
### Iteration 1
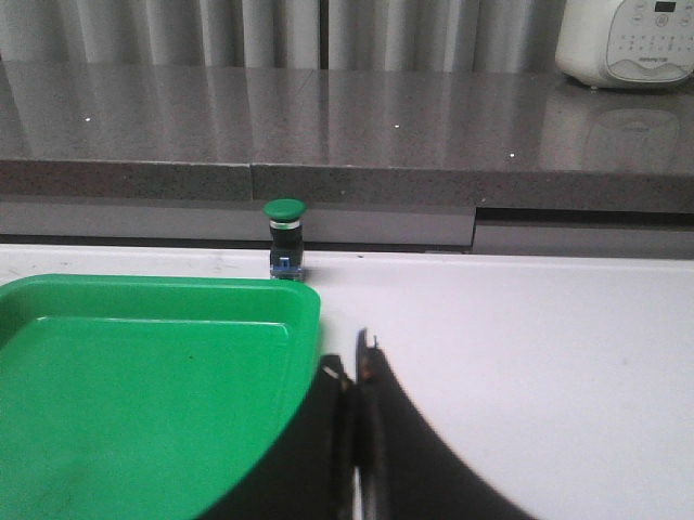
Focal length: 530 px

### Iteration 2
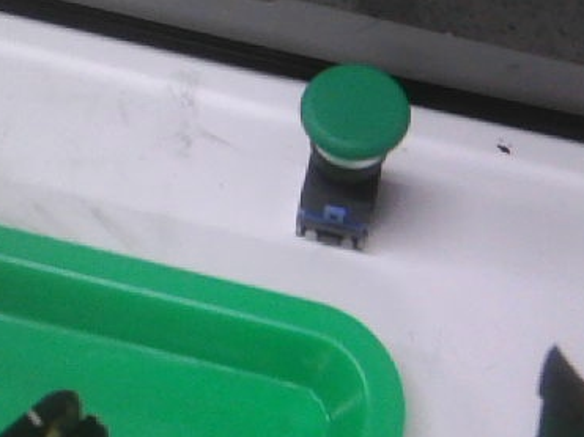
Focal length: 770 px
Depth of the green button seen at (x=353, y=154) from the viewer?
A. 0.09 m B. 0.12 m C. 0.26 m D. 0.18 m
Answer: C
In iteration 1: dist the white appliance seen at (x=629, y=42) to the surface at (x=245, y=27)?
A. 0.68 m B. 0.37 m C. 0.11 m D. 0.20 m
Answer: A
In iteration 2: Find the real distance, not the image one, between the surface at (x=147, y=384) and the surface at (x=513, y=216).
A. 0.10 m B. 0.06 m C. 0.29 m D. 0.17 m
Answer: D
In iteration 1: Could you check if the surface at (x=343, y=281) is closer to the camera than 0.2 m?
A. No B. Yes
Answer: A
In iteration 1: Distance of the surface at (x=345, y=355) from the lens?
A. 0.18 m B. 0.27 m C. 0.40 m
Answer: C
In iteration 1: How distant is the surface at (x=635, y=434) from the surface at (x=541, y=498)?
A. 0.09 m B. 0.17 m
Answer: A
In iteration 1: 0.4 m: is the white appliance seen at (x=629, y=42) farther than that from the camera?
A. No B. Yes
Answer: B
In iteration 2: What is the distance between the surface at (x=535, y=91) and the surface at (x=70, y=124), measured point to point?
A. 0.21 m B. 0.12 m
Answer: A
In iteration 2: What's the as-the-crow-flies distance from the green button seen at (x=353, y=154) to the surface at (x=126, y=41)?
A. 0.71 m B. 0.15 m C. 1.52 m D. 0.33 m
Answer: B
